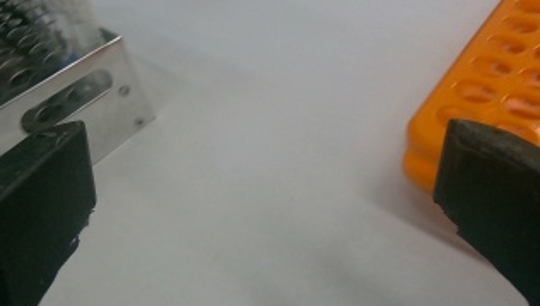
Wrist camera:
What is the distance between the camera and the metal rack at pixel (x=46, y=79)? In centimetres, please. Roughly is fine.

roughly 21 cm

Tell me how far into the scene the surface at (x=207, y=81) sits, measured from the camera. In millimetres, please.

roughly 310 mm

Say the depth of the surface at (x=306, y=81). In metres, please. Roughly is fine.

roughly 0.29 m

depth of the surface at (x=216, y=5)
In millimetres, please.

roughly 401 mm

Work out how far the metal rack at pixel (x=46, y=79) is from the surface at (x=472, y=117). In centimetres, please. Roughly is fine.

roughly 23 cm

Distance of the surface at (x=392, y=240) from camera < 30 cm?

yes

